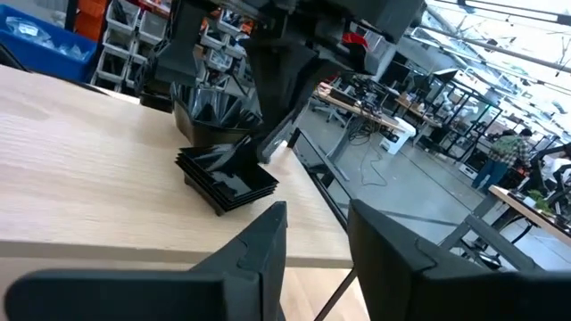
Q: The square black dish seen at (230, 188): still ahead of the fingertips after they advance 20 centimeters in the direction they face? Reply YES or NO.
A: NO
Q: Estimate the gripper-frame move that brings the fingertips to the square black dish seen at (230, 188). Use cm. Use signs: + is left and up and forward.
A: (5.4, -4.1, 10.3)
